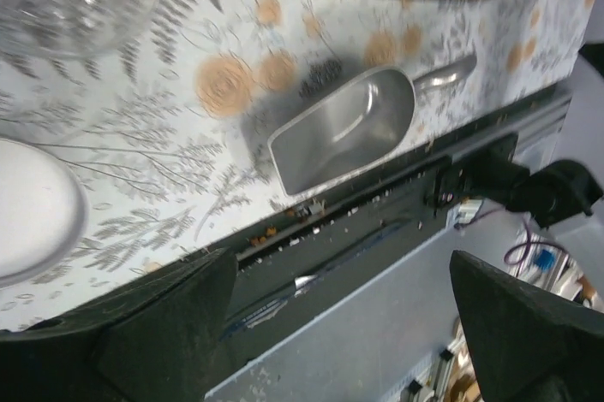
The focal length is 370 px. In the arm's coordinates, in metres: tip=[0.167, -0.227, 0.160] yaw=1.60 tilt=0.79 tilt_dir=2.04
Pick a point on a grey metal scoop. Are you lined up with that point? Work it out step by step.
Grey metal scoop: at (344, 133)
Going straight down, the gripper lands at: (187, 147)
Gap right in the image ≈ 0.139 m
Gap up in the image ≈ -0.024 m, after correcting for the viewing angle (in raw pixels, the point is above the landing spot)
Image right, in the arm's axes = (cos(yaw), sin(yaw)) = (cos(1.60), sin(1.60)) = (-0.029, 1.000)
Image up, in the arm's axes = (-sin(yaw), cos(yaw)) = (-1.000, -0.029)
Move = gap right * image right + gap up * image up = 0.139 * (-0.029, 1.000) + (-0.024) * (-1.000, -0.029) = (0.020, 0.140) m
New position = tip + move = (0.167, -0.227) + (0.020, 0.140) = (0.187, -0.087) m
Length of the move = sqrt(0.020^2 + 0.140^2) = 0.141 m
Lined up (within 0.02 m)? 0.141 >= 0.02, so no
